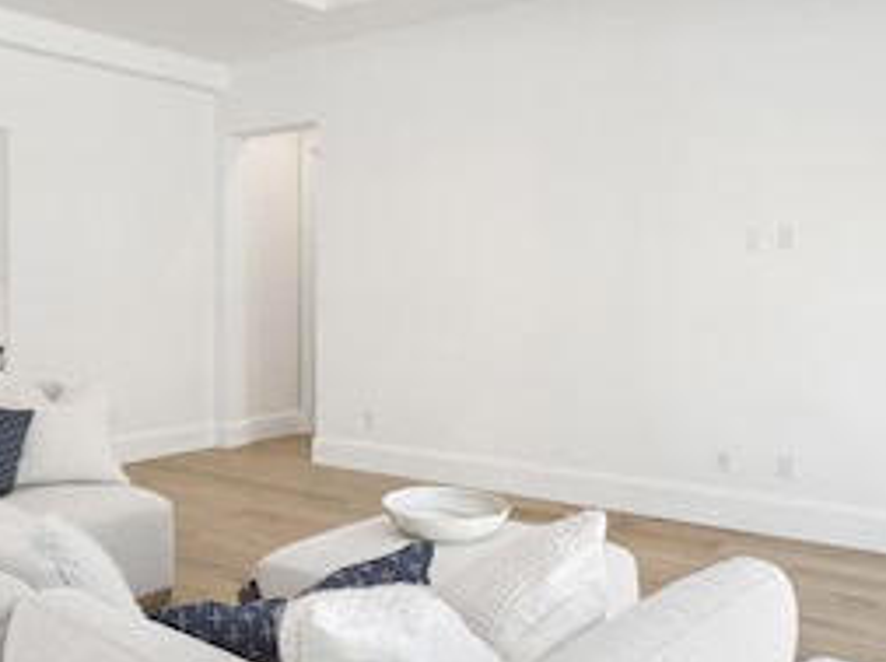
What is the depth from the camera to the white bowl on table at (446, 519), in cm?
265.2
